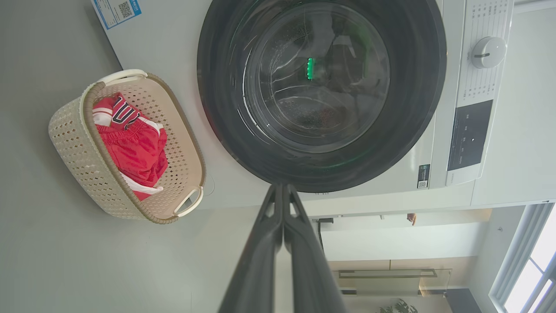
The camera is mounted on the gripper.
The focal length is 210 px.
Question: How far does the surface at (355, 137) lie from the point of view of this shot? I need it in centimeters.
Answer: 47.9

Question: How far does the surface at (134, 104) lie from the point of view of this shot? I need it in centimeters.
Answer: 43.9

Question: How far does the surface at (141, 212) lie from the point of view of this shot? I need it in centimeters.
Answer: 37.1

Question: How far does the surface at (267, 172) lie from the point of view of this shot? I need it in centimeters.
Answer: 50.7

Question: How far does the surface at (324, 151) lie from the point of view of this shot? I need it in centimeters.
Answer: 50.4

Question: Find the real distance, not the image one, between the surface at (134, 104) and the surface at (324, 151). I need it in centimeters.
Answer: 42.9

